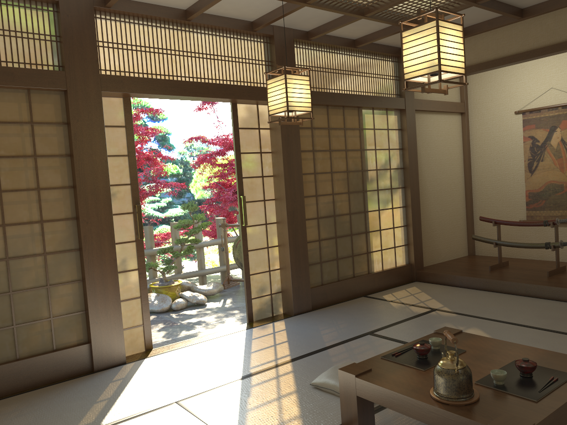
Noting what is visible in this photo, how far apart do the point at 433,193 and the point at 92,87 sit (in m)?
4.64

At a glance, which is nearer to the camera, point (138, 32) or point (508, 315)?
point (138, 32)

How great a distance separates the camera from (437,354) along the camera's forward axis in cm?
279

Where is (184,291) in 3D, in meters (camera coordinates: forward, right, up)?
(6.83, -1.38, -1.10)

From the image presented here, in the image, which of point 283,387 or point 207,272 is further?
point 207,272

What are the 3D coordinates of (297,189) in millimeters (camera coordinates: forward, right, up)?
(5168, 143, 242)

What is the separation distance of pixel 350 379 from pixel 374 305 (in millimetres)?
2757

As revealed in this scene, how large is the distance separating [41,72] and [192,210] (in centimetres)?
309

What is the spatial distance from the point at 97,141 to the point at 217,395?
2.17 metres

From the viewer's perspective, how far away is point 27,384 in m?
3.65

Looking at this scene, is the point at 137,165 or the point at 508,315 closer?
the point at 508,315

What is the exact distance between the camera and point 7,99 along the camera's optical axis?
361 centimetres

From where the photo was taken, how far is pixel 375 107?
19.5ft

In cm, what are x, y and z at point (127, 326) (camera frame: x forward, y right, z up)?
(427, -136, -99)

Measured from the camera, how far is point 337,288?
5.59 meters

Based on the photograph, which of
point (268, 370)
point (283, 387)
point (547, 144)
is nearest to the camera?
point (283, 387)

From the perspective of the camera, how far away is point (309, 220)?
5.40 m

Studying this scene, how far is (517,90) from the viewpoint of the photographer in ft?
21.5

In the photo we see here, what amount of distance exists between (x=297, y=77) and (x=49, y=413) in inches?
108

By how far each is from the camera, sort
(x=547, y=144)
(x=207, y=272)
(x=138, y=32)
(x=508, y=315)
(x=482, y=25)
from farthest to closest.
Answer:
1. (x=207, y=272)
2. (x=547, y=144)
3. (x=482, y=25)
4. (x=508, y=315)
5. (x=138, y=32)

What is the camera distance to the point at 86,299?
153 inches

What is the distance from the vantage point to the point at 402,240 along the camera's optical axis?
6372 mm

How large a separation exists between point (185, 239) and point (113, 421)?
11.9ft
